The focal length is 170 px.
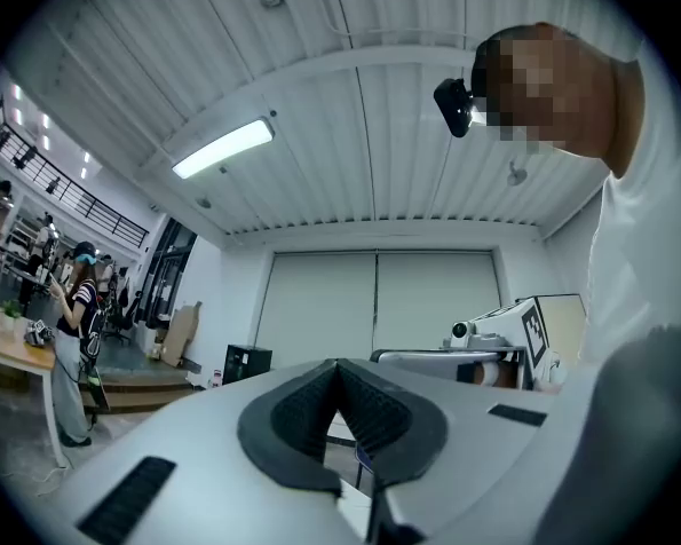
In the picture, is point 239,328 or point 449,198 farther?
point 239,328

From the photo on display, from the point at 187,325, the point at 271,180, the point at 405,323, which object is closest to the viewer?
the point at 271,180

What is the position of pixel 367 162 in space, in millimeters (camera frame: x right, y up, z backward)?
(289, 1145, -1614)

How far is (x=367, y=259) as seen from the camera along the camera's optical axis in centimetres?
270.9

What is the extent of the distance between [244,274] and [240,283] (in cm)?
17.7

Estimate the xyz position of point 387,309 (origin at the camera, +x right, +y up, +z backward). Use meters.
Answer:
(0.664, -0.525, -2.371)

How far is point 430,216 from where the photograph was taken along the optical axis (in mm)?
2299

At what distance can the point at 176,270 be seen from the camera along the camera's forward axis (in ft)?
13.166

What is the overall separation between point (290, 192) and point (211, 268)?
8.211ft

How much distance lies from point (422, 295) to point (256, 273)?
8.844 feet

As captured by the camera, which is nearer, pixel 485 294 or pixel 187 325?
pixel 485 294

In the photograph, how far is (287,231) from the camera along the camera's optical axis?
2863 mm

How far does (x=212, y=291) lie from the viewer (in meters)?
2.912

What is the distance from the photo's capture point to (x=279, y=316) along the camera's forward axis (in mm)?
2644

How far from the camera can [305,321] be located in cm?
254.2

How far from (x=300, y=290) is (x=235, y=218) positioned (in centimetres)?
172.7

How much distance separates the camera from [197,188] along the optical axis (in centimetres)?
195.5

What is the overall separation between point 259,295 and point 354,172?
7.689 feet

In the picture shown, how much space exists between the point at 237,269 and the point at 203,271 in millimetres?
1083

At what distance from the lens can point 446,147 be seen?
4.267 ft

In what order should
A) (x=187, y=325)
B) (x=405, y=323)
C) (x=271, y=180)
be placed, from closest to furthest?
(x=271, y=180), (x=405, y=323), (x=187, y=325)

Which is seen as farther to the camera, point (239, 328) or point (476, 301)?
point (239, 328)

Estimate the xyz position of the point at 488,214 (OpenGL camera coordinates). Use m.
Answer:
(2.145, 0.847, -2.022)
